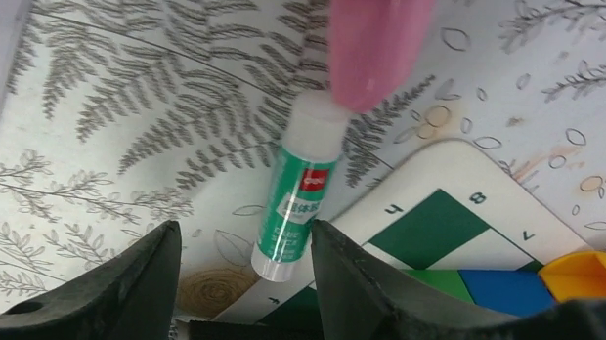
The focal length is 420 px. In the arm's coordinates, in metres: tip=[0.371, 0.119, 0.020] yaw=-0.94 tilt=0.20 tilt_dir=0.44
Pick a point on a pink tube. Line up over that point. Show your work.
Pink tube: pixel (382, 14)
Going straight down, the gripper lands at: (243, 196)
Offset right in the picture ≈ 0.032 m
Offset up in the picture ≈ 0.077 m
Picture right, in the arm's axes = (cos(yaw), sin(yaw)) = (cos(-0.94), sin(-0.94)) = (0.590, -0.808)
Picture up, in the arm's axes = (-sin(yaw), cos(yaw)) = (0.808, 0.590)
Move = offset right × picture right + offset up × picture up = 0.032 × (0.590, -0.808) + 0.077 × (0.808, 0.590) = (0.081, 0.020) m
New position = tip + move = (0.371, 0.119) + (0.081, 0.020) = (0.452, 0.139) m
Distance to move = √(0.081² + 0.020²) = 0.083 m
Lined up already (within 0.02 m)? 0.083 ≥ 0.02, so no
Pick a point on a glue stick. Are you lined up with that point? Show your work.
Glue stick: pixel (299, 196)
Going straight down, the gripper lands at: (243, 196)
Offset right in the picture ≈ 0.018 m
Offset up in the picture ≈ 0.015 m
Picture right, in the arm's axes = (cos(yaw), sin(yaw)) = (cos(-0.94), sin(-0.94)) = (0.590, -0.808)
Picture up, in the arm's axes = (-sin(yaw), cos(yaw)) = (0.808, 0.590)
Move = offset right × picture right + offset up × picture up = 0.018 × (0.590, -0.808) + 0.015 × (0.808, 0.590) = (0.023, -0.006) m
New position = tip + move = (0.371, 0.119) + (0.023, -0.006) = (0.394, 0.113) m
Distance to move = √(0.023² + (-0.006)²) = 0.024 m
Lined up (within 0.02 m)? 0.024 ≥ 0.02, so no
